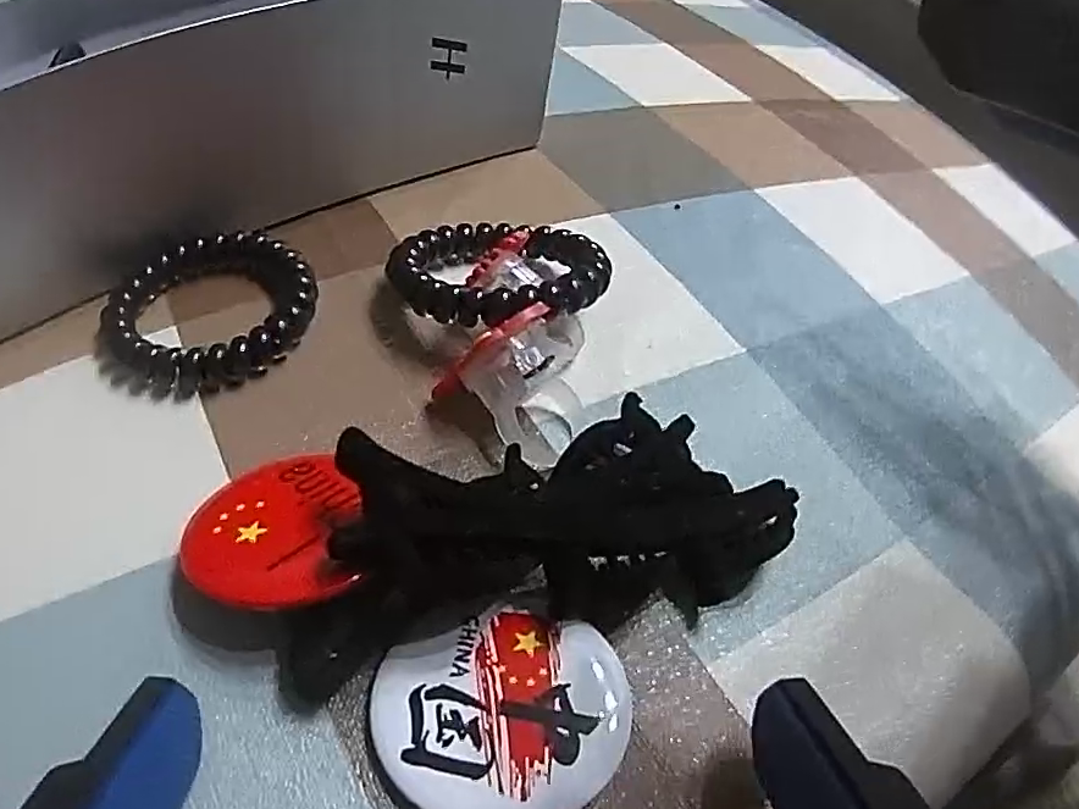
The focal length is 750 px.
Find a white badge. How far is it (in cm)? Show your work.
Location: (502, 719)
Edge pixels: (381, 774), (625, 679)
Apparent size = √((625 − 381)² + (774 − 679)²) = 262 px
True size ≈ 4.2 cm
Depth = focal length × true size / apparent size = 750 × 4.2 / 262 = 12.0 cm
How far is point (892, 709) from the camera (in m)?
0.126
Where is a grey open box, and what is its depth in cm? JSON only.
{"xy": [231, 87], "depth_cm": 15.5}
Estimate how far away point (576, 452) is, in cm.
14.4
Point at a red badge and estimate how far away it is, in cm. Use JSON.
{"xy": [260, 538], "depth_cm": 12.2}
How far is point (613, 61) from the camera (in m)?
0.291
